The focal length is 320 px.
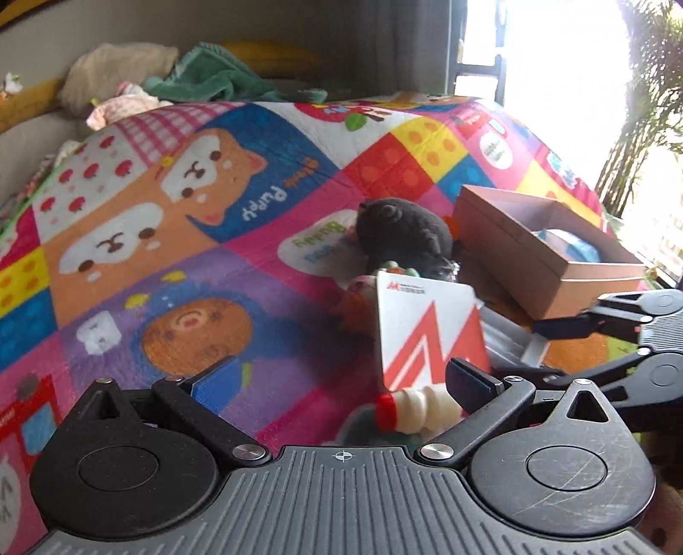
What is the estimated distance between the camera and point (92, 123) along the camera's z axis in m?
0.457

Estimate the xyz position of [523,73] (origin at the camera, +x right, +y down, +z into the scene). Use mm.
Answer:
(1550, -1808, 1980)

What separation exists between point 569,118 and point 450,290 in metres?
2.587

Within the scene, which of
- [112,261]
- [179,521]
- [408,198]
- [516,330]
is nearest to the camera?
[179,521]

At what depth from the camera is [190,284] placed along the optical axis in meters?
0.263

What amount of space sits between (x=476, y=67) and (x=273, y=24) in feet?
7.975

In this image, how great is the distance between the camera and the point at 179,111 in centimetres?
41.6

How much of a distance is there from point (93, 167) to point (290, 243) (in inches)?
14.13

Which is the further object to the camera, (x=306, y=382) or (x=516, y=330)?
(x=516, y=330)

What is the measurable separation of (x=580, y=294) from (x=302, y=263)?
27.8cm

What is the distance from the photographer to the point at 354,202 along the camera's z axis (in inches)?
16.24

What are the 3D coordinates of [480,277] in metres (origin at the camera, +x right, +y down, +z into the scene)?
(0.147, -0.006, 0.321)

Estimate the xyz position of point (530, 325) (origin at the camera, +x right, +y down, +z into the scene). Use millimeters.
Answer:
(172, 39, 256)

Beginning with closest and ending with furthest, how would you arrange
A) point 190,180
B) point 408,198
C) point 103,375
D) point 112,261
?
point 103,375 → point 112,261 → point 190,180 → point 408,198

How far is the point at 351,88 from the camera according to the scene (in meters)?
0.875

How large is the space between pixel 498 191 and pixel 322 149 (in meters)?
0.249

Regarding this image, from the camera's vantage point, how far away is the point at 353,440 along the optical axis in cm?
16.1

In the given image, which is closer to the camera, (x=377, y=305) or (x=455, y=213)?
(x=377, y=305)

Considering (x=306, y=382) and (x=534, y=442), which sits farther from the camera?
(x=306, y=382)

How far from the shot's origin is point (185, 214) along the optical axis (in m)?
0.362

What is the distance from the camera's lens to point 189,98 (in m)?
0.638

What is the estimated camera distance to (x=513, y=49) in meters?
1.899

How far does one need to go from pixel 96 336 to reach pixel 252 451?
0.221 m
